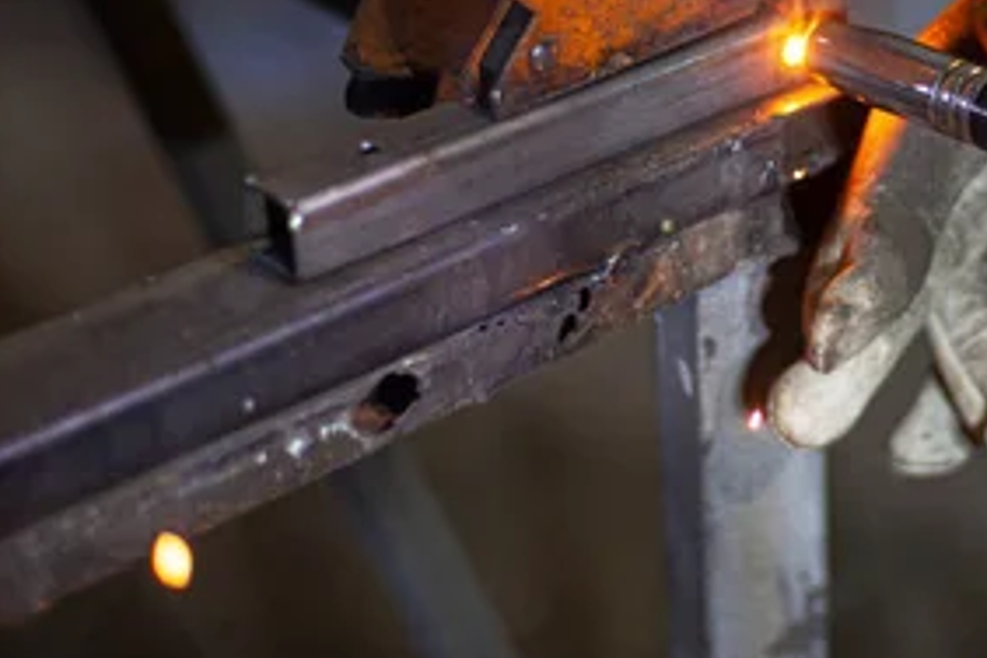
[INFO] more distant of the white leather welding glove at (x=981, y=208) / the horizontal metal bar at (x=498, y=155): white leather welding glove
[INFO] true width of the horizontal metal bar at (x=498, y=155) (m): 0.025
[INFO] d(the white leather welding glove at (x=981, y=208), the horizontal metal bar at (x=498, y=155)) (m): 0.191
